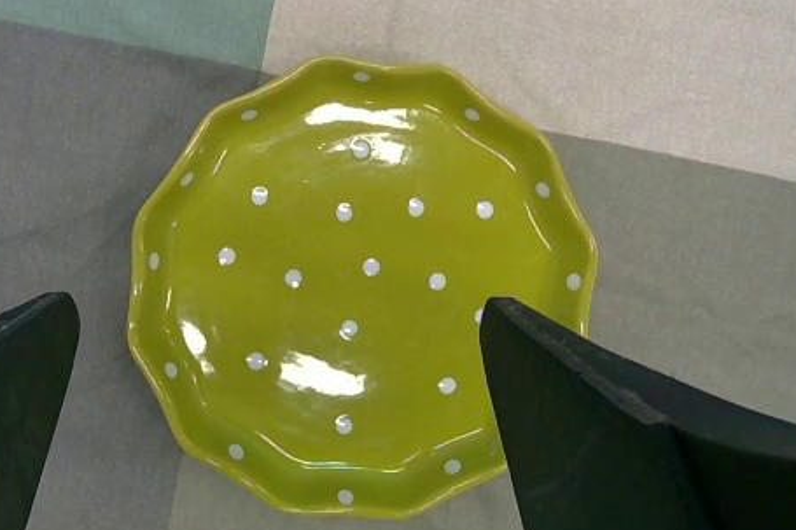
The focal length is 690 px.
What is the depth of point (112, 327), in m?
0.290
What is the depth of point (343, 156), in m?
0.288
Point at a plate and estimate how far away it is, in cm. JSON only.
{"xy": [329, 237], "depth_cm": 29.0}
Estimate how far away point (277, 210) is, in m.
0.287
